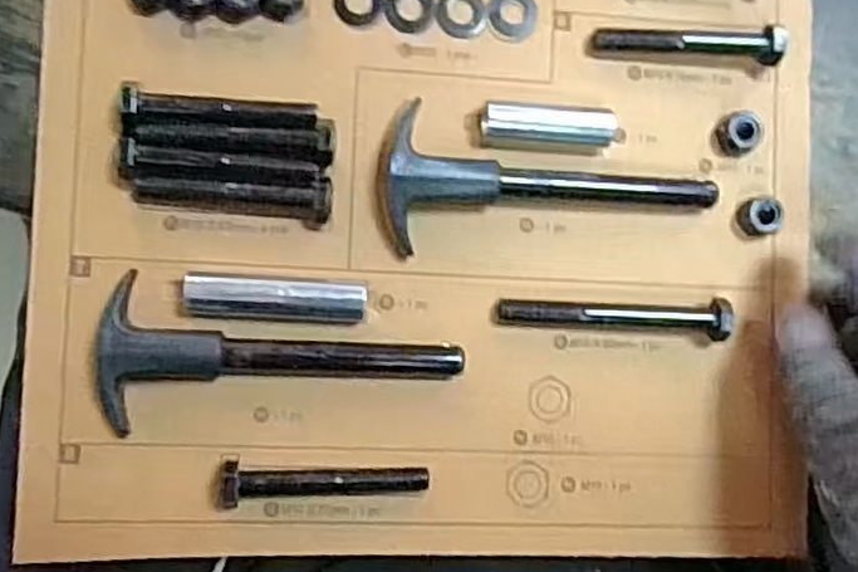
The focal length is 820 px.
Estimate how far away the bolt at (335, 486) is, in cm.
30.4
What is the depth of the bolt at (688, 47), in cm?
32.9
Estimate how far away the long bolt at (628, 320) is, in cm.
32.1
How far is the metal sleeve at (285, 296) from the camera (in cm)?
30.4
